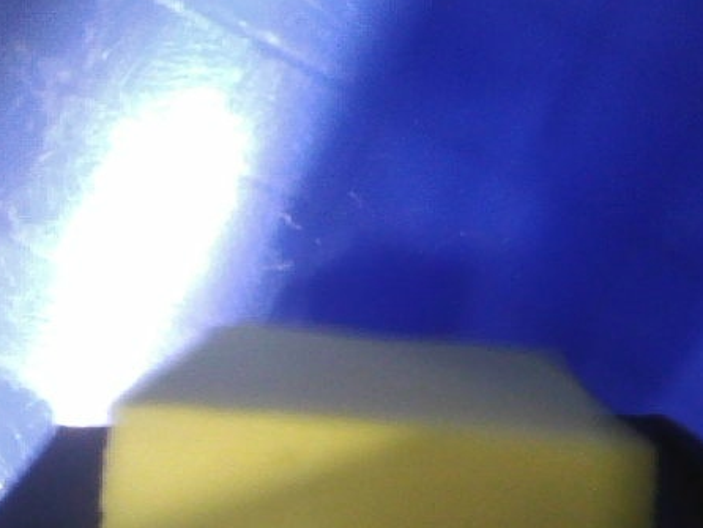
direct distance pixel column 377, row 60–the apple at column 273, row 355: apple not visible
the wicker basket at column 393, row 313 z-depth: no wicker basket in this image
pixel column 527, row 322 z distance from camera: 17.4 cm
measured depth of the yellow foam block at column 375, row 501: 8.1 cm
